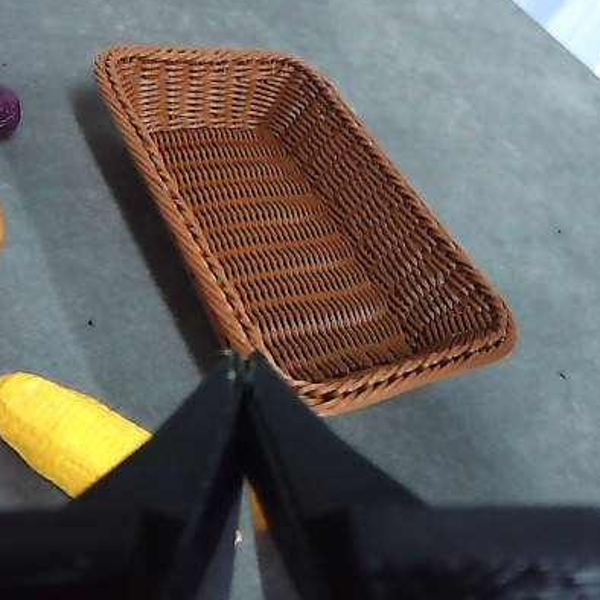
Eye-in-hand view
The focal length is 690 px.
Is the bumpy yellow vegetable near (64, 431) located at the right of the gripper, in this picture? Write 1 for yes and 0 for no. 0
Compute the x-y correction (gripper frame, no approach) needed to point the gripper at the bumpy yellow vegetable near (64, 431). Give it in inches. left by 3.2 in, then down by 4.6 in
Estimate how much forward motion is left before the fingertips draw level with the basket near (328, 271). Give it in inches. about 13.5 in
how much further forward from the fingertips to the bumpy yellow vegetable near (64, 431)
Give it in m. about 0.152 m
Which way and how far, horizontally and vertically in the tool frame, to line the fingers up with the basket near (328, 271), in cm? right by 5.9 cm, then down by 12.3 cm
